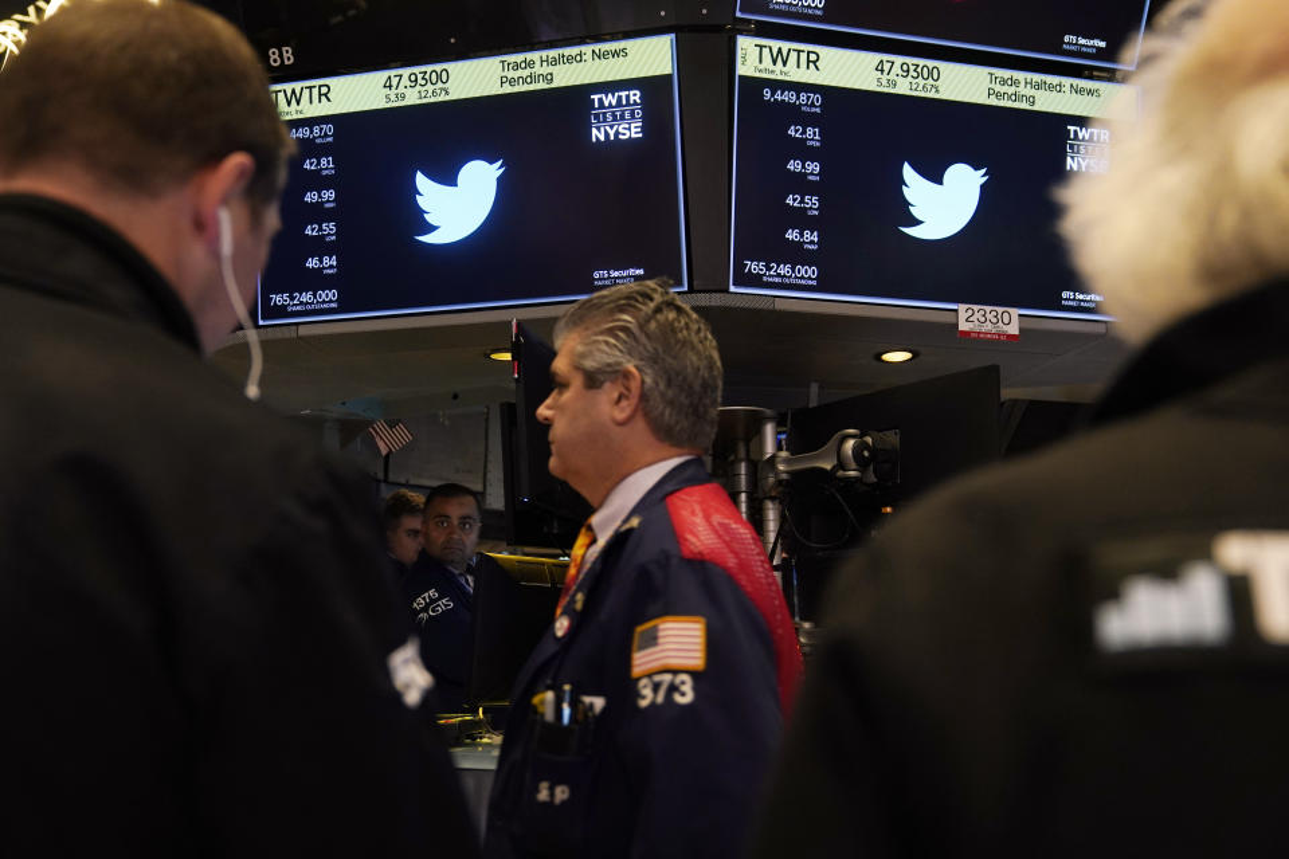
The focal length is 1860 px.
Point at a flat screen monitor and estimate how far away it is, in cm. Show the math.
Location: (480, 181)
Endpoints: (282, 226), (677, 141)
Apparent size = sqrt((677 - 282)^2 + (226 - 141)^2) = 404 px
Real size ≈ 91.7 cm
Depth = focal length * real size / apparent size = 1860 * 91.7 / 404 = 422.2 cm
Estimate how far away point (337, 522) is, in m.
2.188
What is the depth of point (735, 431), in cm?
404.6
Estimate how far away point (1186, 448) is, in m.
1.911
